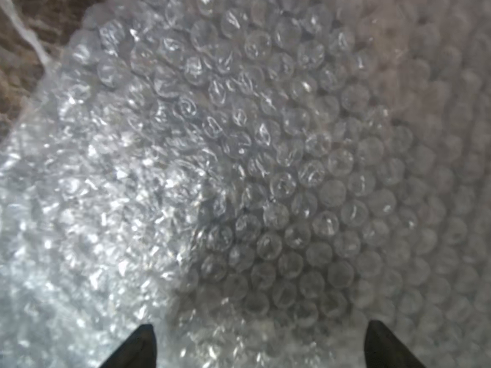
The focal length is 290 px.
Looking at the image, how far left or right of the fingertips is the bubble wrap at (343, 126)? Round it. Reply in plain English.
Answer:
The sideways correction needed to align the end effector with the bubble wrap at (343, 126) is 3 centimeters to the right.
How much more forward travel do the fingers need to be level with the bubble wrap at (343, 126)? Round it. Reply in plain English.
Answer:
The remaining forward travel before the fingers are even with the bubble wrap at (343, 126) is 4 centimeters.
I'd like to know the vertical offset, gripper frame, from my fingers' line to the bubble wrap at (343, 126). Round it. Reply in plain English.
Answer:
Measured in the wrist cam image, the bubble wrap at (343, 126)'s vertical distance from the end effector's aim line is 6 centimeters up.
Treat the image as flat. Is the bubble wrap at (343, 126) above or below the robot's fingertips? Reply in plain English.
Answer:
The bubble wrap at (343, 126) appears above the robot's fingertips in the image.
